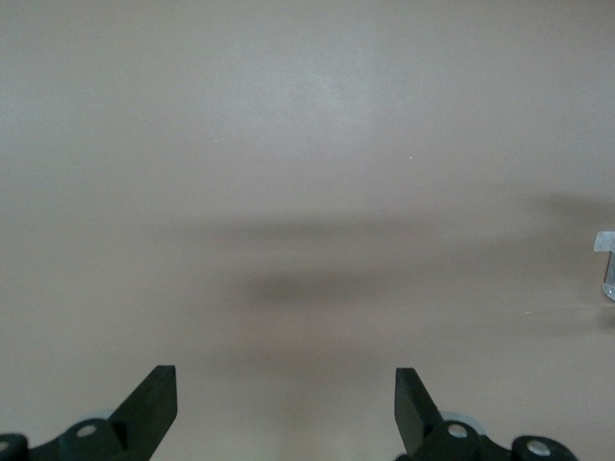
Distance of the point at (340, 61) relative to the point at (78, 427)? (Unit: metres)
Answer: ~0.496 m
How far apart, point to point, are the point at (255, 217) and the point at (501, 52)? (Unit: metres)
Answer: ~0.403 m
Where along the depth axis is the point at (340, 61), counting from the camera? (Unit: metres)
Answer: ~0.496 m
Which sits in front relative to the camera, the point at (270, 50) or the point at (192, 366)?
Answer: the point at (270, 50)
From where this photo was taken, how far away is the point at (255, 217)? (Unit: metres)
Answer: ~0.543 m
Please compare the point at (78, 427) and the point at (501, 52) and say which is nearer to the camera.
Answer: the point at (78, 427)
